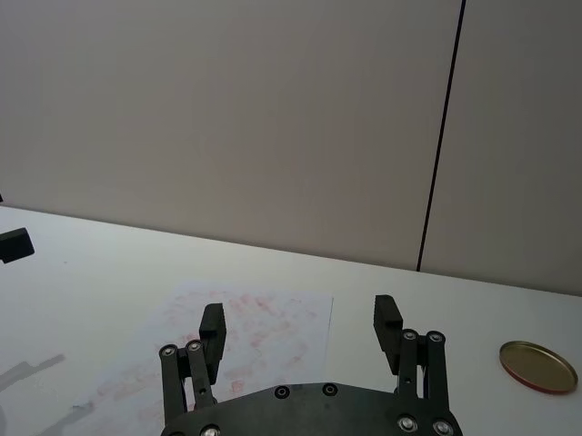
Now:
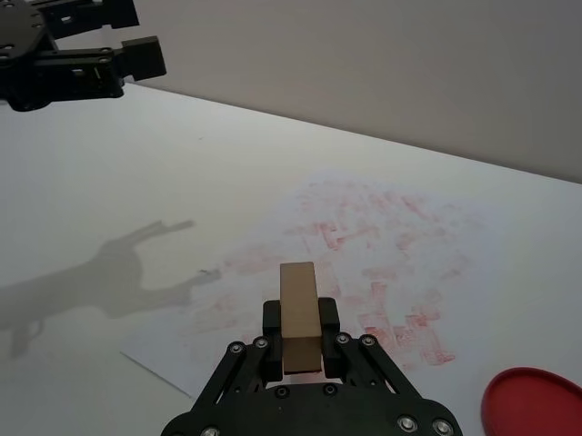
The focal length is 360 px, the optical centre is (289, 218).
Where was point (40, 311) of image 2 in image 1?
out of view
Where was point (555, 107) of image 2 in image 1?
[353, 216]
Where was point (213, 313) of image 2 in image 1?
out of view
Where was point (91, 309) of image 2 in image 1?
out of view
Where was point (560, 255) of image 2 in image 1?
[368, 329]
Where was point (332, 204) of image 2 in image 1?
[197, 315]
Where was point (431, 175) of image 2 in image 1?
[278, 274]
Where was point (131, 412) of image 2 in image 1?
out of view
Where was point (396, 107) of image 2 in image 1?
[246, 219]
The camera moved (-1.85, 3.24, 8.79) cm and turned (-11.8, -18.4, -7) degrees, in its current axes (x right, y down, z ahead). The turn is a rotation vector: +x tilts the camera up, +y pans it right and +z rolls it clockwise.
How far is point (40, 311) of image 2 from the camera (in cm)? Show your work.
In image 1: out of view, so can't triangulate
Estimated depth ≈ 25.6 cm
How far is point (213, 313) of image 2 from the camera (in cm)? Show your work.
In image 1: out of view, so can't triangulate
Estimated depth ≈ 25.5 cm
